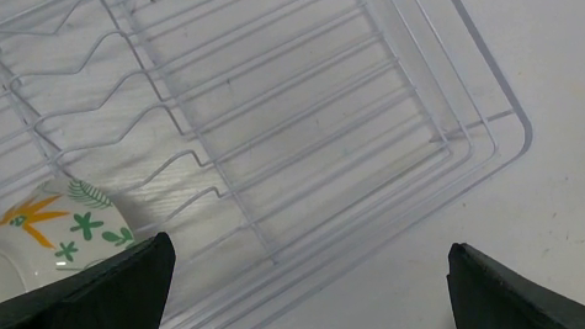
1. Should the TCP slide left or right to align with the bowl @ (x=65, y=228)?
Left.
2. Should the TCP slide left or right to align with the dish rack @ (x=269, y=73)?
Left.
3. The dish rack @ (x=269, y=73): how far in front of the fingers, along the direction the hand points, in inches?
About 11.0 inches.
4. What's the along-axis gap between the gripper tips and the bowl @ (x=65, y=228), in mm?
About 82 millimetres.
